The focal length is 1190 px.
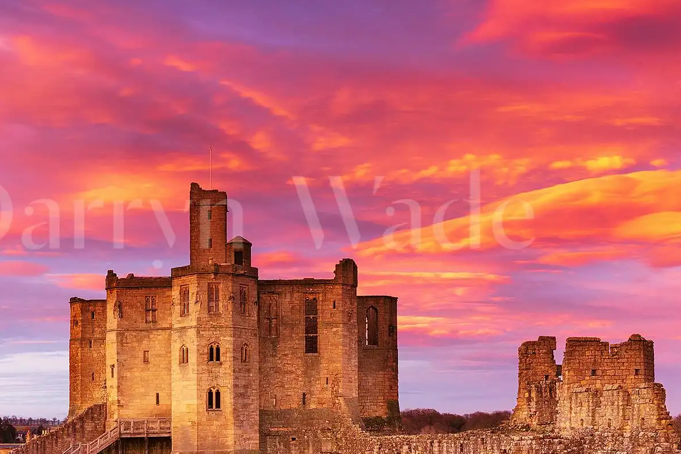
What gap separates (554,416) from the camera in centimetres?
5627

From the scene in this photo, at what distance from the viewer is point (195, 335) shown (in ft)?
221

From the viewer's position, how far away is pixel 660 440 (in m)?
35.3

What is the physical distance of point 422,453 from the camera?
183 feet

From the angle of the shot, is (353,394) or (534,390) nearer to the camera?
(534,390)

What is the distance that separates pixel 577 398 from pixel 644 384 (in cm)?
306

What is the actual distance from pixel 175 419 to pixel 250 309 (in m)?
7.62

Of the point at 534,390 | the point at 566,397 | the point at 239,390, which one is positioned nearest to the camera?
the point at 566,397

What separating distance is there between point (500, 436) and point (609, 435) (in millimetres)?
7779

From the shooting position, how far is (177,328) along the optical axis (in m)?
68.5

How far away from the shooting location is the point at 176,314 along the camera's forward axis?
226 ft

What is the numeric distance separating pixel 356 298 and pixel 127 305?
47.5 feet

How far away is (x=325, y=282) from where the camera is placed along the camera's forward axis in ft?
245

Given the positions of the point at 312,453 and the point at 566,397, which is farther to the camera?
the point at 312,453

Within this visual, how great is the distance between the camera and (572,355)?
50391mm

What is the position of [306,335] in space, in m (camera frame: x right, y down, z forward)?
(-2.14, 6.78, 74.24)

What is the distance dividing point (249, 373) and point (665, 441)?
35759 millimetres

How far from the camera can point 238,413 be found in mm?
66885

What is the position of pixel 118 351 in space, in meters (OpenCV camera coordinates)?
(-13.85, 7.78, 73.60)

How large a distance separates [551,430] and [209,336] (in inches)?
885

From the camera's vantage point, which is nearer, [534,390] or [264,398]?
[534,390]

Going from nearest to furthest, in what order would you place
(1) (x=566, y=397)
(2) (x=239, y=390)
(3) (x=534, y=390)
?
1. (1) (x=566, y=397)
2. (3) (x=534, y=390)
3. (2) (x=239, y=390)

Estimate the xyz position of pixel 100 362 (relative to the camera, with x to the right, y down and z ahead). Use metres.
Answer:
(-15.70, 8.88, 76.78)
